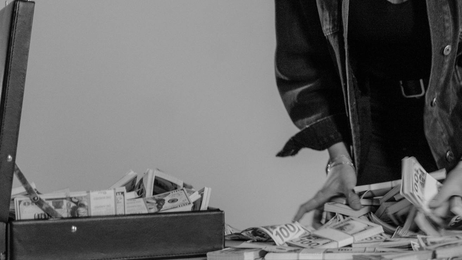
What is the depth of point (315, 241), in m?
3.68
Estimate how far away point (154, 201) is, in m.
3.75
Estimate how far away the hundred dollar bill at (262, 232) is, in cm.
373.8
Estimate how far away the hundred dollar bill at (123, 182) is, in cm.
394.6
